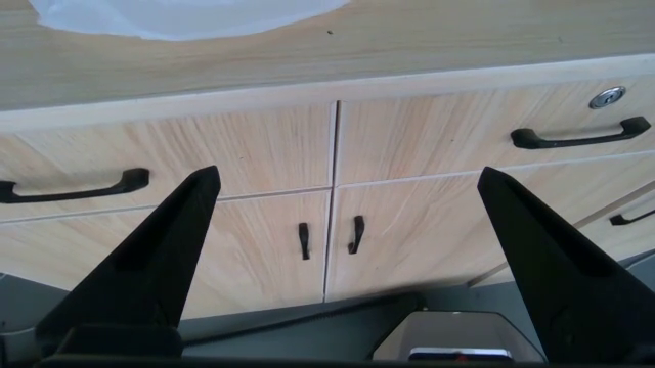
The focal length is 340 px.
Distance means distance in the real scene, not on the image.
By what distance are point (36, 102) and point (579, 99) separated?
0.387m

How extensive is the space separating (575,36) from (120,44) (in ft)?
1.052

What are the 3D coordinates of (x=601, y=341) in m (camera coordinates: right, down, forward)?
(0.060, 0.034, 0.076)

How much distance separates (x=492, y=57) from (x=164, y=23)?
21.2 centimetres

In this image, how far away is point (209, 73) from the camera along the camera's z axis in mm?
225

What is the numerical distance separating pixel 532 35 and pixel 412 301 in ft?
2.957

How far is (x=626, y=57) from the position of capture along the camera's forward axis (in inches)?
9.39

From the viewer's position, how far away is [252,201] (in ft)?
1.170

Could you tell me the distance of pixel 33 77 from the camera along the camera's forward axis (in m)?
0.225

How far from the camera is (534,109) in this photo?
0.275 m

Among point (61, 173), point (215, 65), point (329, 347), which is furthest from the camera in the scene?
point (329, 347)

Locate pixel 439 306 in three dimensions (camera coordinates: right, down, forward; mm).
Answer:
(326, 351, 1014)

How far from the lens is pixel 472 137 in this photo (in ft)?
0.980

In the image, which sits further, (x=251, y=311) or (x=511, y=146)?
(x=251, y=311)

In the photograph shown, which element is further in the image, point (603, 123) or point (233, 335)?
point (233, 335)

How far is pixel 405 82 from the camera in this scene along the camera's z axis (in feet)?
0.749

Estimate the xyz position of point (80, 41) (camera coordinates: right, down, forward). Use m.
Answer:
(-0.176, -0.103, 0.241)

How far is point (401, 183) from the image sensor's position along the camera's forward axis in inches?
14.20

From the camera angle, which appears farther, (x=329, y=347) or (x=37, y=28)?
(x=329, y=347)

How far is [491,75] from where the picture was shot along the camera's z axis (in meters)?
0.232

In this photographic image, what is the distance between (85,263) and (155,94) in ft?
1.185

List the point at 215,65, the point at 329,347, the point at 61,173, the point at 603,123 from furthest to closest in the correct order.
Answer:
the point at 329,347
the point at 603,123
the point at 61,173
the point at 215,65

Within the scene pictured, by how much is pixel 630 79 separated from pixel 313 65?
0.784ft
